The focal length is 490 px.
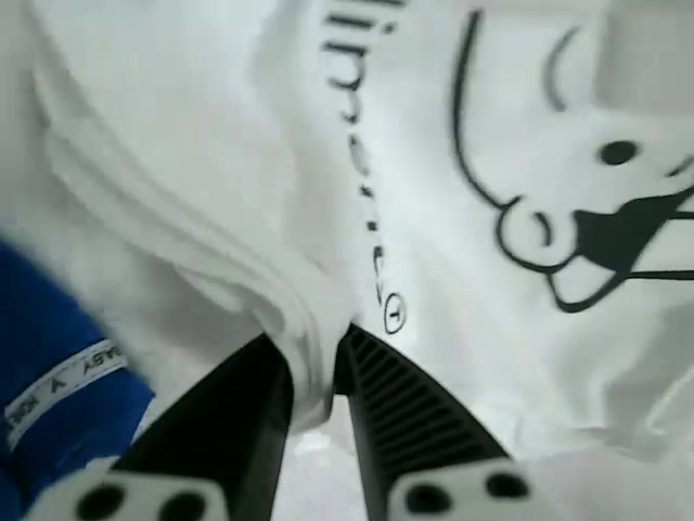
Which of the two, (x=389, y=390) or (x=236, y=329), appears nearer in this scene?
(x=389, y=390)

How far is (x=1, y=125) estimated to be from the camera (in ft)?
0.457

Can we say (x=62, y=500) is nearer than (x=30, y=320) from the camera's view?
Yes

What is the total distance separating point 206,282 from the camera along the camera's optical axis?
0.150 meters

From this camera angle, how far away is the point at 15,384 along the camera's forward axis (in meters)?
0.171

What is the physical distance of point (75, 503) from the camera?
0.252 feet

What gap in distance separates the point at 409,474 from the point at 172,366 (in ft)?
0.394

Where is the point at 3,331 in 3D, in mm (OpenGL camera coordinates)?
(-115, -24, -165)

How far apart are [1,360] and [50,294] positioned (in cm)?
3.2

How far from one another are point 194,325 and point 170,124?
0.235 ft

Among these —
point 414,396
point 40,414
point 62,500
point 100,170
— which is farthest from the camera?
point 40,414

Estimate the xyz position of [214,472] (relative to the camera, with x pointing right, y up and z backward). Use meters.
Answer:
(-0.024, -0.039, -0.090)

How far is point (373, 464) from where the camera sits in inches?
3.73

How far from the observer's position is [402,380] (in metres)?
0.118

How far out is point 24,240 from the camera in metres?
0.154

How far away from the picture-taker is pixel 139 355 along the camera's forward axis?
0.175 m

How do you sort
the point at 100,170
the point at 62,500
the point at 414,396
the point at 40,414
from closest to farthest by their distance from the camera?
the point at 62,500
the point at 414,396
the point at 100,170
the point at 40,414

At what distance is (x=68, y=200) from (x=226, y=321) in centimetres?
6.5

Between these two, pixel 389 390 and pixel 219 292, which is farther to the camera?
pixel 219 292

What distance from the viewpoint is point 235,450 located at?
9.5cm

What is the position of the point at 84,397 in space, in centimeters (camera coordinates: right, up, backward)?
(-9.3, -4.9, -17.5)

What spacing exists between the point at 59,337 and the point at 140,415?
0.132 feet

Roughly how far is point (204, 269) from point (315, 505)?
0.114 meters
